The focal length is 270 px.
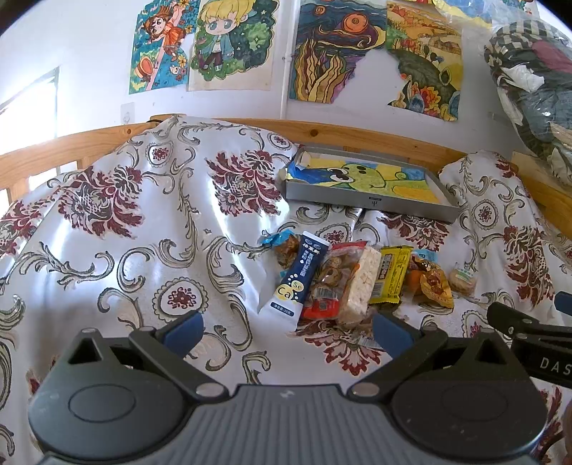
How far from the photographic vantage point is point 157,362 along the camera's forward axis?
0.224 ft

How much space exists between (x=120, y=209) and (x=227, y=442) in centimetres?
37.8

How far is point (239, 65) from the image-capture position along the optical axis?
2.059 feet

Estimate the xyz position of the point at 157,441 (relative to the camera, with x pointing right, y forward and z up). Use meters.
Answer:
(-0.027, 0.038, -0.039)

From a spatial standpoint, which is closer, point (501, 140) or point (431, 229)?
point (431, 229)

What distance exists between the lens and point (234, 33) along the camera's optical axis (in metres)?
0.579

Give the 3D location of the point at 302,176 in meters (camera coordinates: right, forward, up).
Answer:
(0.031, 0.573, 0.159)

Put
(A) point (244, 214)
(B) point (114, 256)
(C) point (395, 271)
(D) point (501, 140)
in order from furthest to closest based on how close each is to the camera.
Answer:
(D) point (501, 140) → (A) point (244, 214) → (C) point (395, 271) → (B) point (114, 256)

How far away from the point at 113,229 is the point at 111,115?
0.741 m

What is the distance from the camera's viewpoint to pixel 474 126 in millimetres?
621

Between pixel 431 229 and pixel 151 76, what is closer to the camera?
pixel 431 229

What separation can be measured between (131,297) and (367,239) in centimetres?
35.2

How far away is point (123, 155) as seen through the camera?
1.264 feet

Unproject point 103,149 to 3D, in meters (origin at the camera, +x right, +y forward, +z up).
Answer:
(-0.398, 0.440, 0.214)

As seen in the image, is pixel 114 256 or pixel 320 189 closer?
pixel 114 256

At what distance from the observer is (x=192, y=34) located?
0.580m

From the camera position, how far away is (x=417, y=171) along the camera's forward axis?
0.634m

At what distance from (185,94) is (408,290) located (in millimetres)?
796

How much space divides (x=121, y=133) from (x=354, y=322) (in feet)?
2.030

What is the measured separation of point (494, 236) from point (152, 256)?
577mm

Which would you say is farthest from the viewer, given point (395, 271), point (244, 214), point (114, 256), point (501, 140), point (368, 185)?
point (501, 140)

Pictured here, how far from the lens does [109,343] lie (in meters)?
0.075

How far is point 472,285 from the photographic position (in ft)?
1.085
